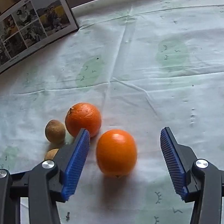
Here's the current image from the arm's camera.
Q: the depth at the smooth orange at x=116, y=152 in cm? Round it. Just the number.
A: 12
Q: The smooth orange at x=116, y=152: how wide in cm? Round it. Just the number.
A: 3
